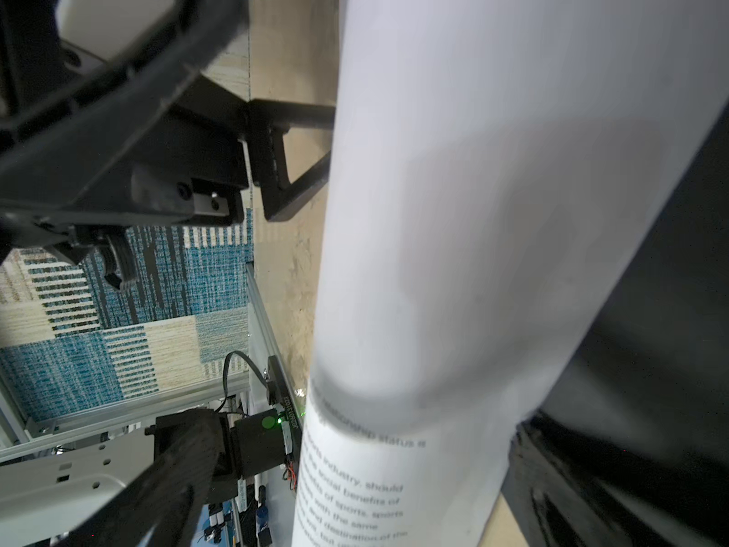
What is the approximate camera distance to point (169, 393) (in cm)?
67.4

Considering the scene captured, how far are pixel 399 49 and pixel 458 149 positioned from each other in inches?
0.83

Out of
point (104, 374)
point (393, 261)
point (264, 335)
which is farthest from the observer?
point (104, 374)

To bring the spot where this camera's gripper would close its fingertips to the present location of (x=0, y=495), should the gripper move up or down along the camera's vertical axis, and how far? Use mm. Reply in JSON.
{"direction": "down", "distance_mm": 121}

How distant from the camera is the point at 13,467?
27.1 cm

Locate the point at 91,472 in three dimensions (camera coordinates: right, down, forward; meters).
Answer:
(-0.249, 0.170, 0.281)

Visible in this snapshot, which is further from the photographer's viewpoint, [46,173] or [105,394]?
[105,394]

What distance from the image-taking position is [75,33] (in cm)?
8.6

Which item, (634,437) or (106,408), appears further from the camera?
(106,408)

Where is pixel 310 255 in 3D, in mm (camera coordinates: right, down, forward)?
(-47, -15, 266)

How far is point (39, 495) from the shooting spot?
25.9 cm

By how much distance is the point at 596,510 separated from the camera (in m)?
0.064

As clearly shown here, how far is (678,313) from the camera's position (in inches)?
2.46

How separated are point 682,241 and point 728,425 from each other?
0.033 m

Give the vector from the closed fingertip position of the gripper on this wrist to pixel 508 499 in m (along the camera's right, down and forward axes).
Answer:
(0.051, 0.023, 0.012)

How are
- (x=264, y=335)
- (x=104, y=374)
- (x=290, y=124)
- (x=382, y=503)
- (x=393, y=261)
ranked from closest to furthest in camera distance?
1. (x=393, y=261)
2. (x=382, y=503)
3. (x=290, y=124)
4. (x=264, y=335)
5. (x=104, y=374)

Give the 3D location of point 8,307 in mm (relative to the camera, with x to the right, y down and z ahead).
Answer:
(-540, 49, 463)

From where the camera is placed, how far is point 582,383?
0.080 metres

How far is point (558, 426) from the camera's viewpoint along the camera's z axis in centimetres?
8.7

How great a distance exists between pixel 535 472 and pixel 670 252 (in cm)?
6.0

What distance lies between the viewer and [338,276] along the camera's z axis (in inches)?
3.16

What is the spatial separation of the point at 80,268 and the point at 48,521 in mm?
348

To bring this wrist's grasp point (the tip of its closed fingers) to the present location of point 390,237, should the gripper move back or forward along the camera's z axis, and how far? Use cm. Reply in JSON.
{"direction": "back", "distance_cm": 2.5}

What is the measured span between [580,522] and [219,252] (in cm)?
59.7

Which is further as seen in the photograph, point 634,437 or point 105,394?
point 105,394

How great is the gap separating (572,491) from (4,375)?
2.566 ft

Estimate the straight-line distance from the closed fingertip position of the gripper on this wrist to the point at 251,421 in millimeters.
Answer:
334
